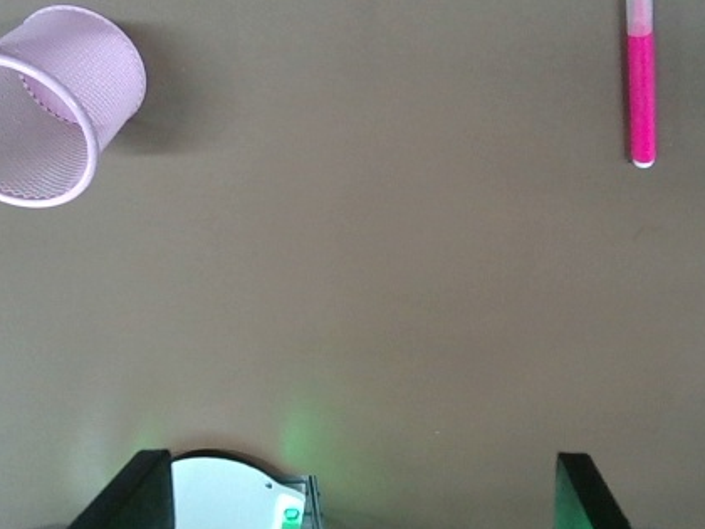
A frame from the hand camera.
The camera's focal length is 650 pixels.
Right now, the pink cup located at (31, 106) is 380 millimeters from the gripper tips.
